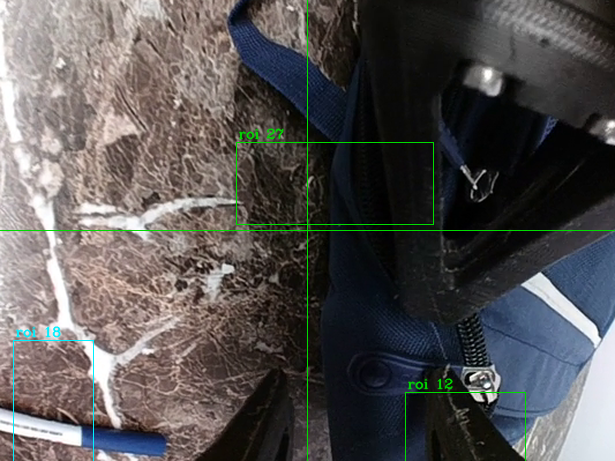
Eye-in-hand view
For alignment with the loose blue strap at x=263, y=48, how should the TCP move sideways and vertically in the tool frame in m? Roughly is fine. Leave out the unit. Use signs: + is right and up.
(-0.04, 0.07)
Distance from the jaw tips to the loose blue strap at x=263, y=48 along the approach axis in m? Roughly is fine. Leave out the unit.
0.11
